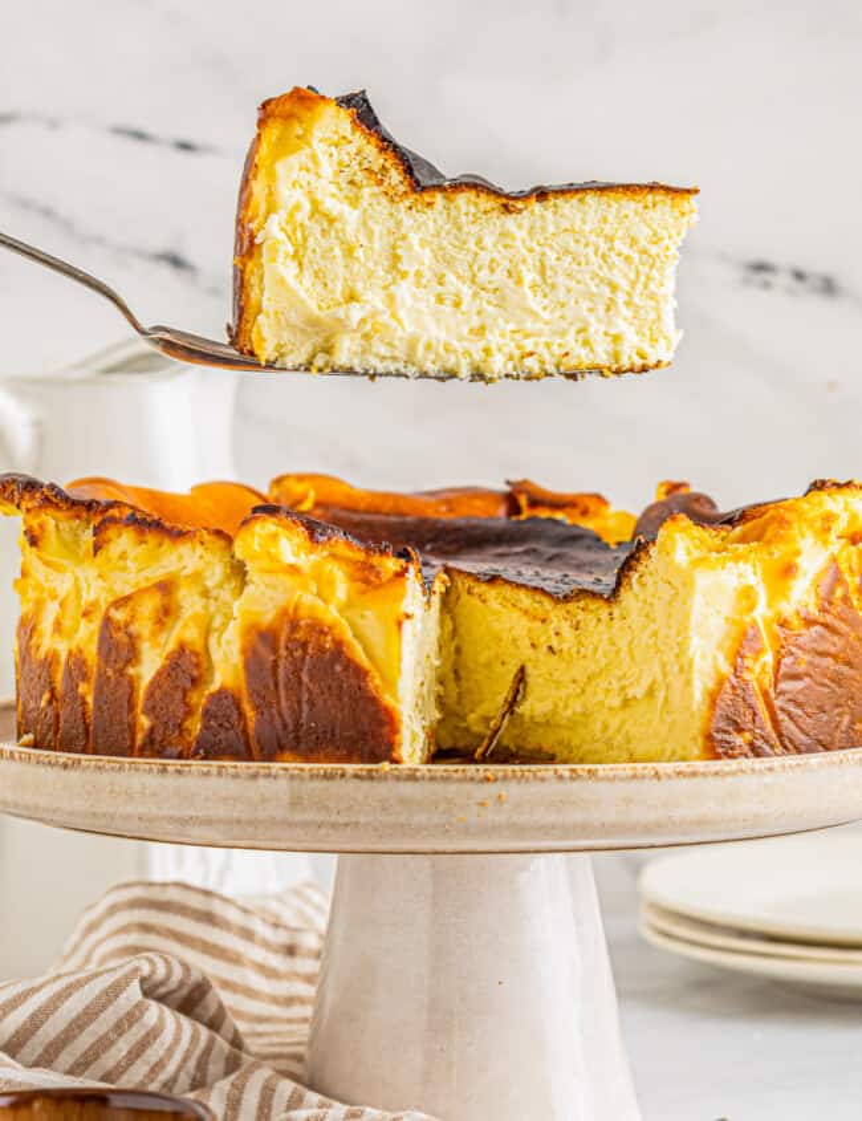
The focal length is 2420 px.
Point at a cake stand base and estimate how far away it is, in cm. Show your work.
Pixel: (470, 992)
Edges: (326, 947), (621, 1040)
Size in the image = √((621 − 326)² + (1040 − 947)²) = 309 px
Real size ≈ 7.7 cm
Depth = focal length × real size / size in the image = 2420 × 7.7 / 309 = 60.3 cm
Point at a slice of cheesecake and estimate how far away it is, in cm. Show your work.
Pixel: (443, 259)
Edges: (240, 223), (674, 303)
Size in the image = √((674 − 240)² + (303 − 223)²) = 441 px
Real size ≈ 11.1 cm
Depth = focal length × real size / size in the image = 2420 × 11.1 / 441 = 60.9 cm
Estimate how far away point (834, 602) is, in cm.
58.3
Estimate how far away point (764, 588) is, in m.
0.57
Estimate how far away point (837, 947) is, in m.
0.72
